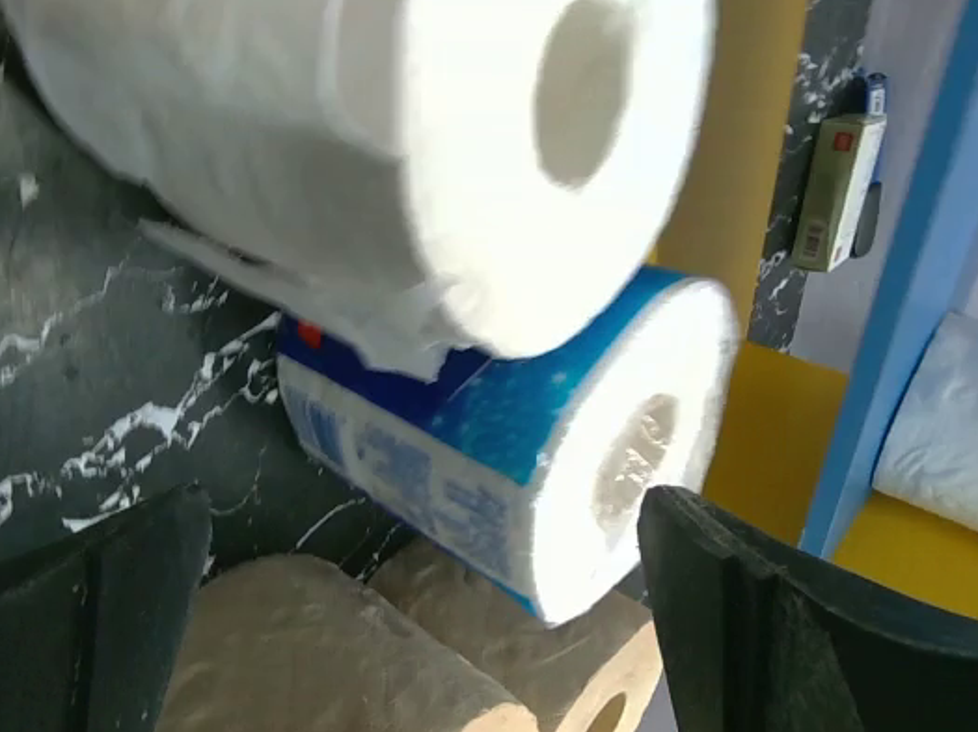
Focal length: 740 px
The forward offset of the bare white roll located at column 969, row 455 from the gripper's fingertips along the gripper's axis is twelve centimetres.
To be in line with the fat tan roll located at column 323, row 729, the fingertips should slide three centimetres to the left.
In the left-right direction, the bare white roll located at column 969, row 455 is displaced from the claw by twenty-five centimetres to the right.
